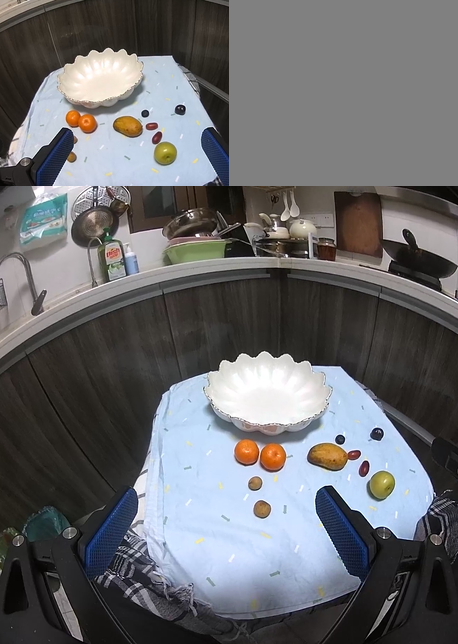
> Quick one: depth of the green apple seen at 165,153? (Unit: millimeters)
The camera is 281 mm from the green apple seen at 165,153.
> Given pixel 50,58 and the mango seen at 127,125, return the one closer to the camera.
It's the mango seen at 127,125.
> Please verify whether the lens is less than 100 mm from pixel 121,164. Reply YES or NO.
NO
> Depth to pixel 139,66, please. (Unit: millimeters)
Depth: 492 mm.
> How much larger is the depth of pixel 36,76 than that of pixel 80,175? (Unit: millimeters)
370 mm farther.
> distance from camera to pixel 16,91? (Unit: millimeters)
Pixel 16,91 sits about 657 mm away.
